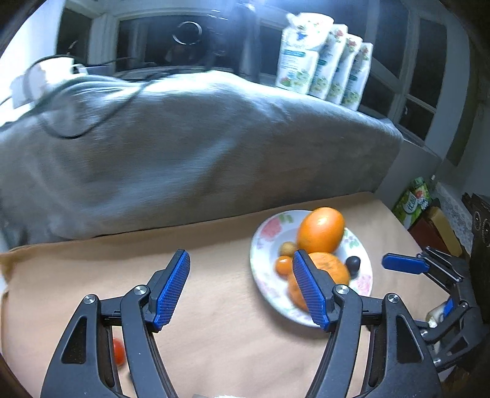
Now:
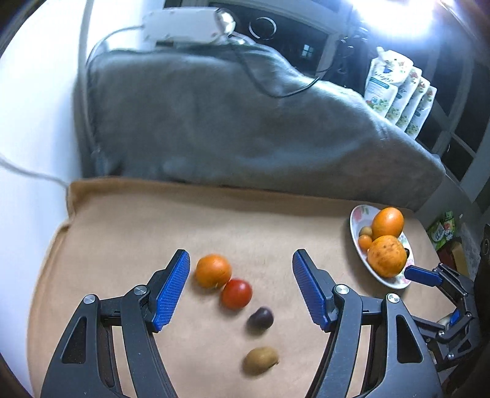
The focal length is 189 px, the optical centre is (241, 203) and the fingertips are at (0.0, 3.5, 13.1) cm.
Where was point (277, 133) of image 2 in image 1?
[114, 168]
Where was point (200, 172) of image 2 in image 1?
[73, 228]
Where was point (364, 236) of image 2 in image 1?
[281, 258]
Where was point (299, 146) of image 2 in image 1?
[145, 173]
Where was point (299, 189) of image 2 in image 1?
[171, 221]
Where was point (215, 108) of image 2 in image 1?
[53, 165]
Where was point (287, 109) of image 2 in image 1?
[113, 137]
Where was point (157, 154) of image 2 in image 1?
[42, 217]
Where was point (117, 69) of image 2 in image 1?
out of view
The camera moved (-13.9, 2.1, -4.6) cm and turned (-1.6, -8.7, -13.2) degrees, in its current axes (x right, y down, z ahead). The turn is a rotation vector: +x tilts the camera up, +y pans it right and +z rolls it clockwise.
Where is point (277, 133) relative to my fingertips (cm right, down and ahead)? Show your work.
Same point in image 1: (114, 168)
Lens distortion: too large to triangulate
Depth by eye: about 22.1 cm
Right of the camera: about 4.6 cm
Down from the camera: about -8.7 cm
From the fingertips = (right, down, depth) - fingertips = (4.6, -8.7, 22.1) - (0.0, 3.5, 13.1) = (4.6, -12.2, 9.0) cm
Between the fingers? no
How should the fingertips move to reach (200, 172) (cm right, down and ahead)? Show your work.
Same point in image 1: (73, 228)
Lens distortion: too large to triangulate
Depth by eye: about 25.0 cm
Right of the camera = (x - centre x) * depth / focal length = (200 - 241) * 25.0 / 189 = -5.4 cm
Down from the camera = (y - centre y) * depth / focal length = (172 - 203) * 25.0 / 189 = -4.1 cm
From the fingertips = (right, down, depth) - fingertips = (-5.4, -4.1, 25.0) - (0.0, 3.5, 13.1) = (-5.4, -7.6, 11.9) cm
Between the fingers? no
